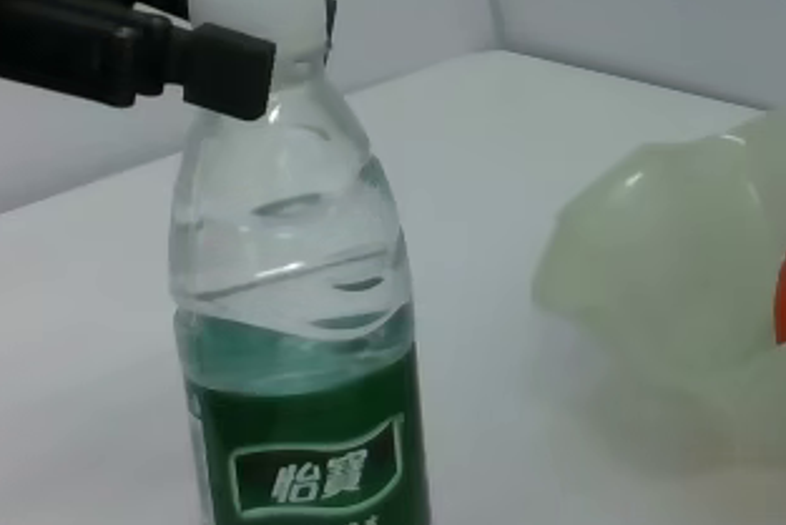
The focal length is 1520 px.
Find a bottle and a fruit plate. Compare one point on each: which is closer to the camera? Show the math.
Bottle: at (287, 254), depth ≈ 35.8 cm
Fruit plate: at (661, 259), depth ≈ 55.3 cm
Compare the depths: 35.8 < 55.3
Closer to the camera: bottle
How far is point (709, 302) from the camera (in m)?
0.55
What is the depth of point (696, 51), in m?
0.82
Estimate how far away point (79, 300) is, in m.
0.70
